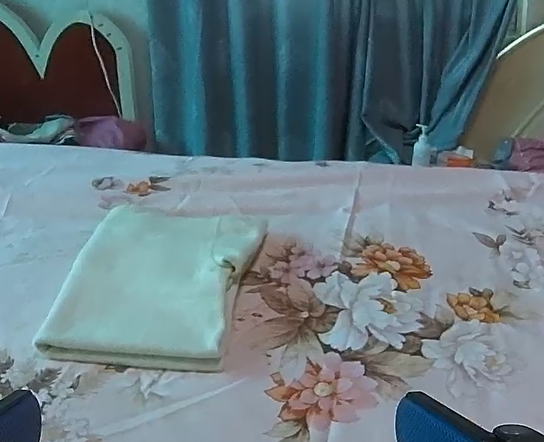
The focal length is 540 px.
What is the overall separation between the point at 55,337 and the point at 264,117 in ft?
5.311

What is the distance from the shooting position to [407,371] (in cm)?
46.7

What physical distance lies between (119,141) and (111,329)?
5.188 ft

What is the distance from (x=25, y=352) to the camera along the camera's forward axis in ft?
1.586

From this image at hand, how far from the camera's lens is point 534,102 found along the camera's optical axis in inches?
71.84

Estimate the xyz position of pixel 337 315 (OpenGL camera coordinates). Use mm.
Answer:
(68, -96, -546)

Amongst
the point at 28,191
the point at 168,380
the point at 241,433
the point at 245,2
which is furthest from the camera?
the point at 245,2

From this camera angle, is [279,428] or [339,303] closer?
[279,428]

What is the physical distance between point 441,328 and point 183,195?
17.12 inches

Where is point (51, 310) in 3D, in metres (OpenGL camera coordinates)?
(-0.224, -0.090, -0.513)

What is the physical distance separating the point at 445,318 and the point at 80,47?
188.6 centimetres

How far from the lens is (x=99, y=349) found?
0.472 metres

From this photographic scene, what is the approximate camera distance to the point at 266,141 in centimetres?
204.5

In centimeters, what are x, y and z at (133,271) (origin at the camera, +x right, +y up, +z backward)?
(-14.7, -5.4, -56.4)

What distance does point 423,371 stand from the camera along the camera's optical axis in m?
0.467

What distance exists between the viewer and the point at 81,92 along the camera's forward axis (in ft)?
6.697

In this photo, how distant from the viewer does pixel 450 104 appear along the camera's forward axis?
1.856 m

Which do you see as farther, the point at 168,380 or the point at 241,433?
the point at 168,380

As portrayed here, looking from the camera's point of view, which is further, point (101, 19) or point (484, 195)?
point (101, 19)

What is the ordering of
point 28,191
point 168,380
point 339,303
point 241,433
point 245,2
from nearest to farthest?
1. point 241,433
2. point 168,380
3. point 339,303
4. point 28,191
5. point 245,2

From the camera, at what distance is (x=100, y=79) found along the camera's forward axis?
2016 mm

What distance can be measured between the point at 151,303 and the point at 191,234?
5.48 inches

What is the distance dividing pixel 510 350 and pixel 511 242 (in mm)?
239
